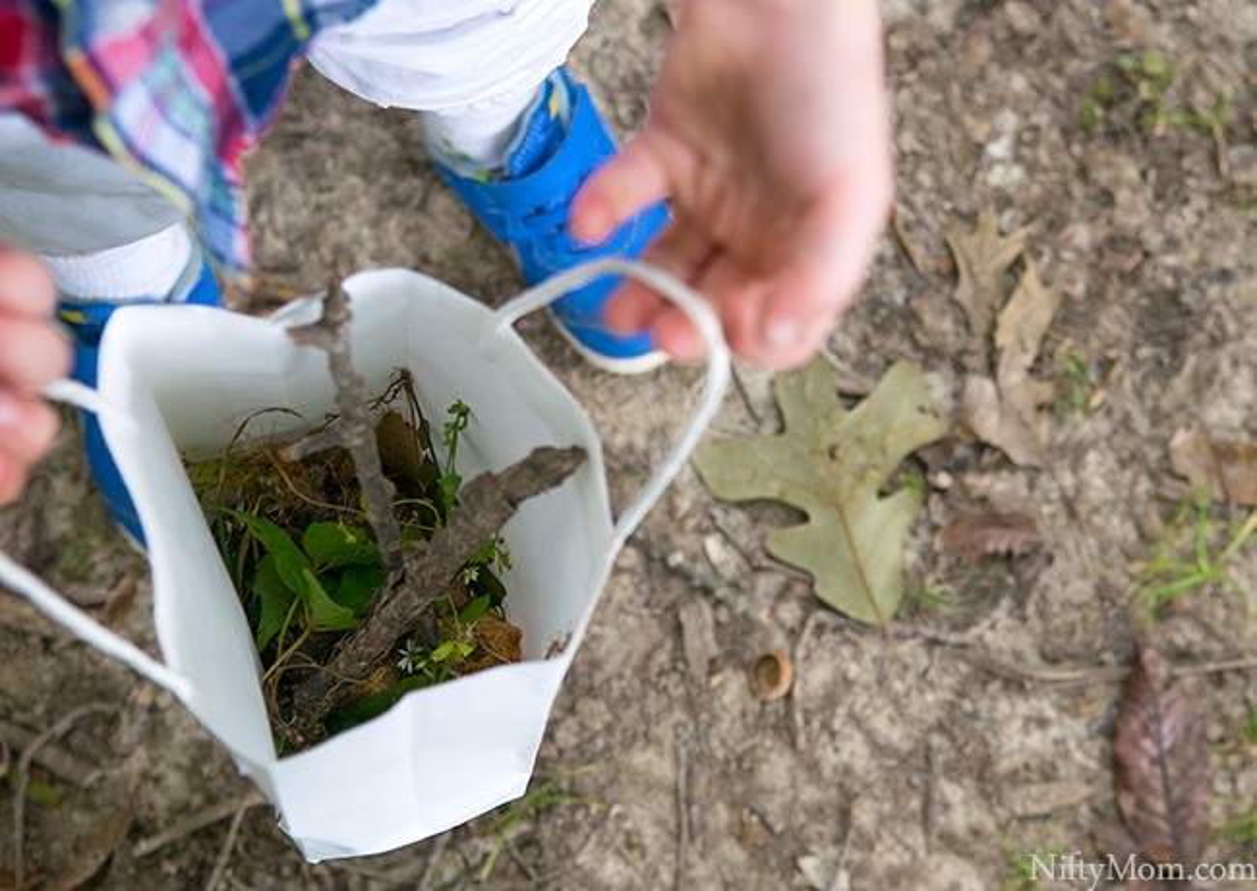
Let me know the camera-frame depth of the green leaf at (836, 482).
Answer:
Estimated at 60.9 centimeters.
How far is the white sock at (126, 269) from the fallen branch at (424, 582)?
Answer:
roughly 23.6 centimeters
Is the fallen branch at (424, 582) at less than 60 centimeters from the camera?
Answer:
Yes
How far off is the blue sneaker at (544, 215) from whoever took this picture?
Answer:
I'd estimate 57.7 centimeters.
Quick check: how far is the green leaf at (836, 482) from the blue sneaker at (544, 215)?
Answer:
Looks like 22.3 centimeters.
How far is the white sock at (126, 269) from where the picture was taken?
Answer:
Estimated at 46.9 centimeters.
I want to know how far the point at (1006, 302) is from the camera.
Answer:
Roughly 65.9 centimeters.
